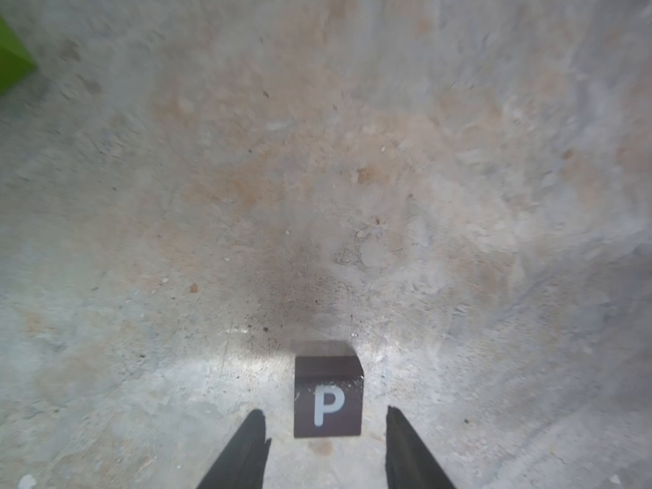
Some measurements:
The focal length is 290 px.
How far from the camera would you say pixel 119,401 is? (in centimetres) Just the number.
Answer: 13
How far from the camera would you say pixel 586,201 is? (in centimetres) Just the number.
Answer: 13
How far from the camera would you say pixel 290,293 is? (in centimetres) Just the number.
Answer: 13
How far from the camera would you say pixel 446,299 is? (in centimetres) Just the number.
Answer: 13
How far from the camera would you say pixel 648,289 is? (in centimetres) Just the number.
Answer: 14
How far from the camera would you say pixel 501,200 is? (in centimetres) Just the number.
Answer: 13
